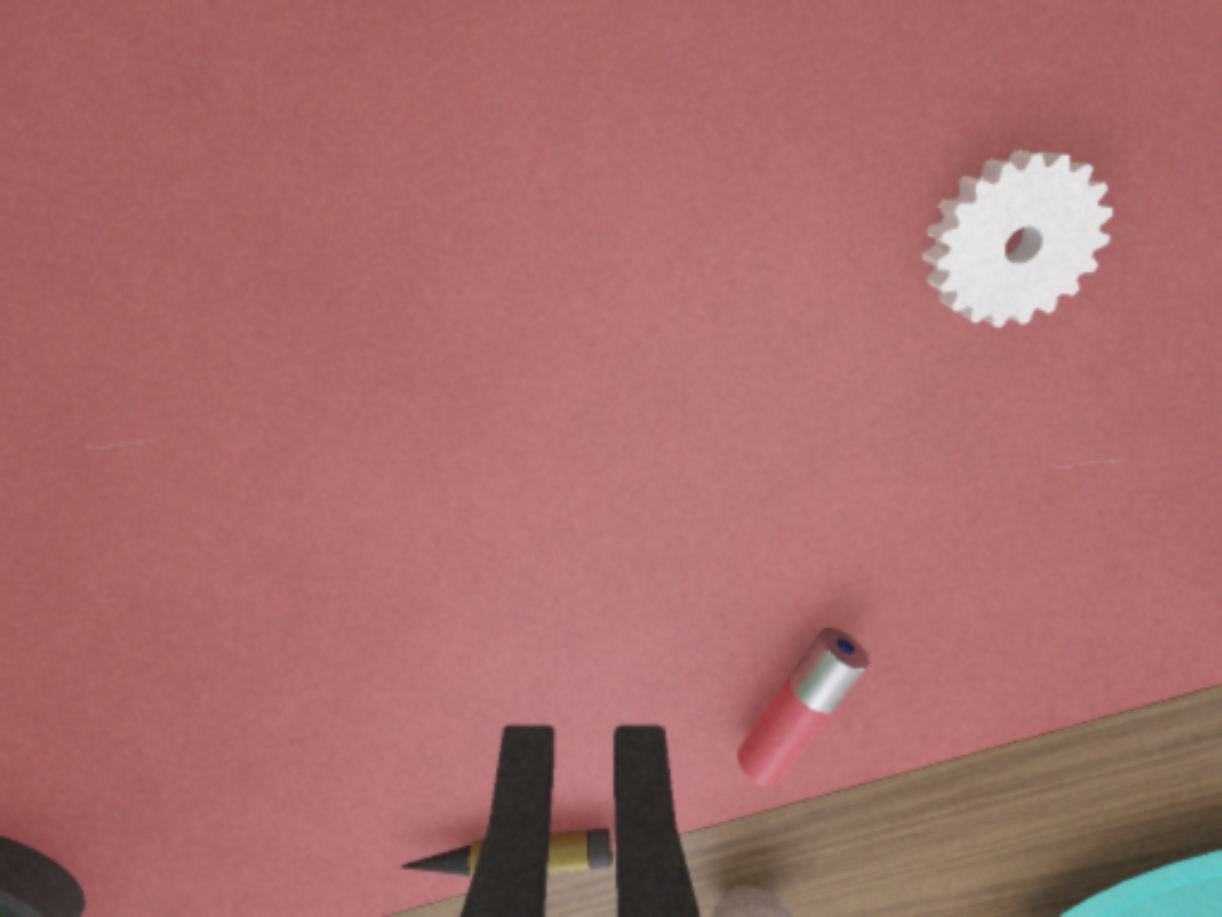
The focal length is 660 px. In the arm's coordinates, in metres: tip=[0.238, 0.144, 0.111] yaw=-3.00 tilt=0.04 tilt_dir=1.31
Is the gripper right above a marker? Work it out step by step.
Marker: pixel (562, 853)
Spot straight below the gripper: (595, 433)
Error right in the image ≈ -0.010 m
Error up in the image ≈ -0.191 m
Image right, in the arm's axes = (cos(yaw), sin(yaw)) = (cos(-3.00), sin(-3.00)) = (-0.990, -0.141)
Image up, in the arm's axes = (-sin(yaw), cos(yaw)) = (0.141, -0.990)
Move = error right * image right + error up * image up = -0.010 * (-0.990, -0.141) + (-0.191) * (0.141, -0.990) = (-0.017, 0.191) m
New position = tip + move = (0.238, 0.144) + (-0.017, 0.191) = (0.221, 0.335) m
Length of the move = sqrt((-0.017)^2 + 0.191^2) = 0.192 m
Lined up (within 0.02 m)? 0.192 >= 0.02, so no
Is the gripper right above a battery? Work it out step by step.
Battery: pixel (803, 705)
Spot straight below the gripper: (595, 433)
Error right in the image ≈ 0.073 m
Error up in the image ≈ -0.094 m
Image right, in the arm's axes = (cos(yaw), sin(yaw)) = (cos(-3.00), sin(-3.00)) = (-0.990, -0.141)
Image up, in the arm's axes = (-sin(yaw), cos(yaw)) = (0.141, -0.990)
Move = error right * image right + error up * image up = 0.073 * (-0.990, -0.141) + (-0.094) * (0.141, -0.990) = (-0.086, 0.083) m
New position = tip + move = (0.238, 0.144) + (-0.086, 0.083) = (0.152, 0.227) m
Length of the move = sqrt((-0.086)^2 + 0.083^2) = 0.120 m
Lined up (within 0.02 m)? 0.120 >= 0.02, so no
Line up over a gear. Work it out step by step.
Gear: pixel (1041, 249)
Spot straight below the gripper: (595, 433)
Error right in the image ≈ 0.108 m
Error up in the image ≈ 0.057 m
Image right, in the arm's axes = (cos(yaw), sin(yaw)) = (cos(-3.00), sin(-3.00)) = (-0.990, -0.141)
Image up, in the arm's axes = (-sin(yaw), cos(yaw)) = (0.141, -0.990)
Move = error right * image right + error up * image up = 0.108 * (-0.990, -0.141) + 0.057 * (0.141, -0.990) = (-0.099, -0.072) m
New position = tip + move = (0.238, 0.144) + (-0.099, -0.072) = (0.139, 0.072) m
Length of the move = sqrt((-0.099)^2 + (-0.072)^2) = 0.122 m
Lined up to begin with (within 0.02 m)? 0.122 >= 0.02, so no
